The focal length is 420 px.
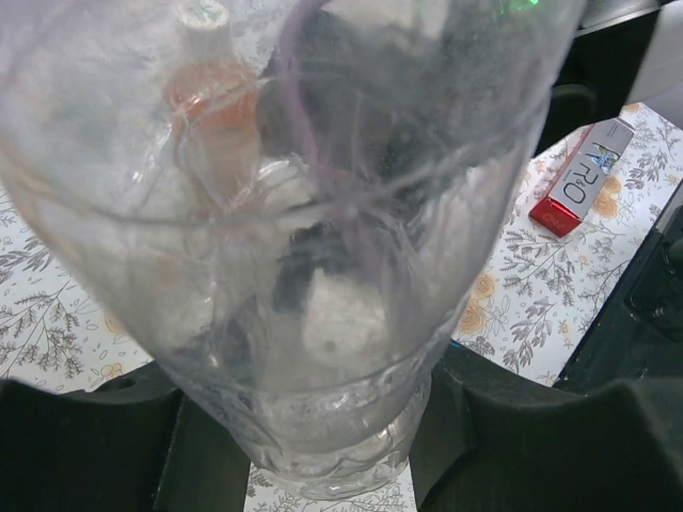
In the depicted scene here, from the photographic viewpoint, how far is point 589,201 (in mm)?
469

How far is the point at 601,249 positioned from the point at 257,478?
45.5cm

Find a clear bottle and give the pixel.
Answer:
(320, 213)

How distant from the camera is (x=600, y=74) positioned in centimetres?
16.8

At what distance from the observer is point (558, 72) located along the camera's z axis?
162 millimetres

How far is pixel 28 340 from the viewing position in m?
0.353

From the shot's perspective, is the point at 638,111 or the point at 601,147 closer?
the point at 601,147

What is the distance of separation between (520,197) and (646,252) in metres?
0.169

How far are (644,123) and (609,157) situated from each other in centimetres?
17.5

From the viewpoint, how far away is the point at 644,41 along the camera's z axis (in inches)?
6.12

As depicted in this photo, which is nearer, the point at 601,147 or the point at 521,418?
the point at 521,418

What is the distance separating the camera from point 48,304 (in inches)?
14.47

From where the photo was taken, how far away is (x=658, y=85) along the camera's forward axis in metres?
0.181

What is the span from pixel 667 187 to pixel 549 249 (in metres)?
0.233

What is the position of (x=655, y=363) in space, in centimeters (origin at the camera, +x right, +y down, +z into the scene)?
(34.5, 11.0, 44.2)

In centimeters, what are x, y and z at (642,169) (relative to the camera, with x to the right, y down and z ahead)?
(42.4, -12.4, 56.6)

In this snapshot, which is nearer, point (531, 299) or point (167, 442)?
point (167, 442)

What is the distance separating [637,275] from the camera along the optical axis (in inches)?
19.23
